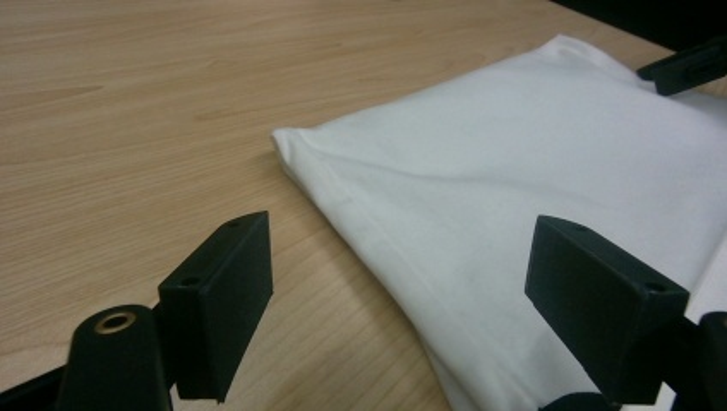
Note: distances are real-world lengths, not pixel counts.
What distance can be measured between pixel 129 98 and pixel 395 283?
18.7cm

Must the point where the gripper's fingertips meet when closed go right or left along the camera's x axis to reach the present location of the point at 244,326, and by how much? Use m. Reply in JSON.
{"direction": "left", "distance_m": 0.035}

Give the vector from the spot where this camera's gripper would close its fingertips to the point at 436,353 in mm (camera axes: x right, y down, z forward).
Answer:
(16, 43, 14)

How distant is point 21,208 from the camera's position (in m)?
0.148

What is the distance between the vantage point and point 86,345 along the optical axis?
5.6cm

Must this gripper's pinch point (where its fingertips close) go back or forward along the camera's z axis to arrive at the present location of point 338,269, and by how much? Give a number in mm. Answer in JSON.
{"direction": "forward", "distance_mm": 37}

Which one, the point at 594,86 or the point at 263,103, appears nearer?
the point at 263,103

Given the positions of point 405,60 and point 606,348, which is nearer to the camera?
point 606,348

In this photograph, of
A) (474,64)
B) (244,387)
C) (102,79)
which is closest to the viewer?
(244,387)

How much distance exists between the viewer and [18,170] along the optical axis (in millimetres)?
162

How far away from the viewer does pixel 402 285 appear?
137 millimetres

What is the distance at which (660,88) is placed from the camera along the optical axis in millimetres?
291

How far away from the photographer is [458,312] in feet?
0.436

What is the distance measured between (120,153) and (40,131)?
0.143 feet

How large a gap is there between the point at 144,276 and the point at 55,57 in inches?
7.47

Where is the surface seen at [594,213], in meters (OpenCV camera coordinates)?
(0.120, 0.004, 0.193)

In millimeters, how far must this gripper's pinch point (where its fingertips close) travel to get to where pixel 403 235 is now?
39

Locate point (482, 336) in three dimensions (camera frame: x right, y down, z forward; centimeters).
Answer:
(4.1, 4.5, 12.9)

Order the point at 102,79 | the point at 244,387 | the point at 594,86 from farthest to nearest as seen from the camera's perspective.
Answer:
the point at 594,86, the point at 102,79, the point at 244,387

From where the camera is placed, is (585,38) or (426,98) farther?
(585,38)

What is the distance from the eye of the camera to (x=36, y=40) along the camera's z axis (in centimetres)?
24.2

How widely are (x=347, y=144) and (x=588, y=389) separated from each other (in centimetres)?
13.7

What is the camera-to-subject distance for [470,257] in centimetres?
15.7

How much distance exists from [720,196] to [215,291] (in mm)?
287

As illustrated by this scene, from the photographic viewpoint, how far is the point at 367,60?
294 mm

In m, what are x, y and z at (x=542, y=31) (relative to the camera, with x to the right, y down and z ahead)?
(0.203, -0.198, 0.418)

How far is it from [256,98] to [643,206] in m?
0.233
